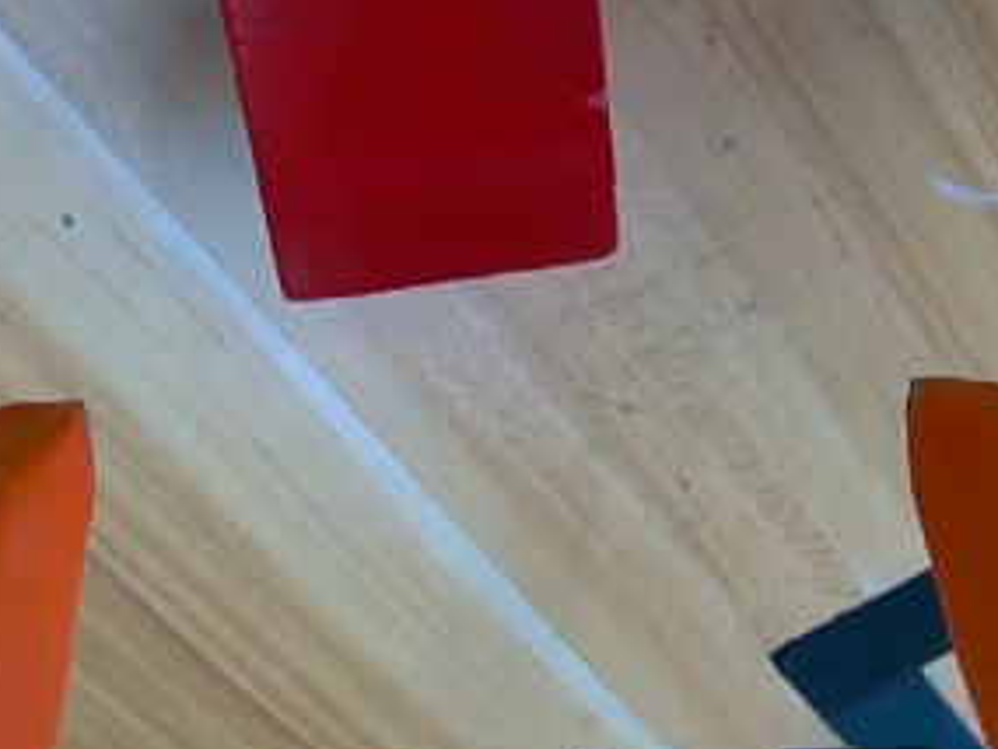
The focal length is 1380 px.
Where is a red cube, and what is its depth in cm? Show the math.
Location: (414, 12)
Edges: (243, 107), (599, 52)
Span in the image = √((599 - 243)² + (107 - 52)²) = 360 px
Actual span ≈ 3.9 cm
Depth = focal length · actual span / span in the image = 1380 · 3.9 / 360 = 14.9 cm
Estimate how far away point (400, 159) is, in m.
0.15
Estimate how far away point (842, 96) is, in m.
0.20
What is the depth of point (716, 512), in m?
0.23
